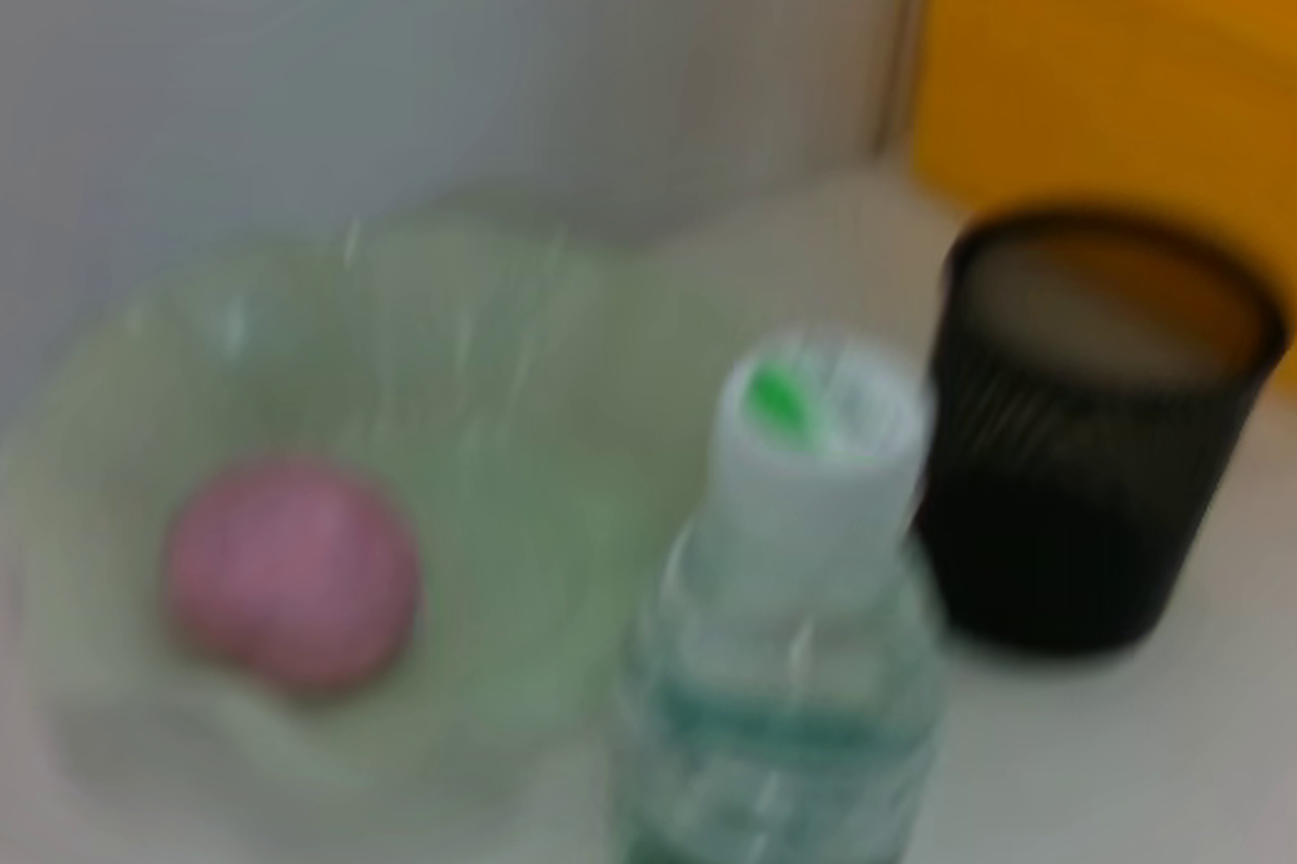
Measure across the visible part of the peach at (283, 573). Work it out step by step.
Physical size ~ 6.5 cm
Opposite edges: (166, 548), (416, 603)
Size in pixels = sqrt((416 - 166)**2 + (603 - 548)**2) = 256 px
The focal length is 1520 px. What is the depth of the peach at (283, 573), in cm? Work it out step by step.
Distance = focal length * physical size / size in pixels = 1520 * 6.5 / 256 = 38.6 cm
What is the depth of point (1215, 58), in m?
0.459
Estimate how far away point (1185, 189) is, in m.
0.490
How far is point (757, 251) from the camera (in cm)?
57.9
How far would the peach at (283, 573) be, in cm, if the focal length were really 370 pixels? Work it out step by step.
Distance = focal length * physical size / size in pixels = 370 * 6.5 / 256 = 9.4 cm
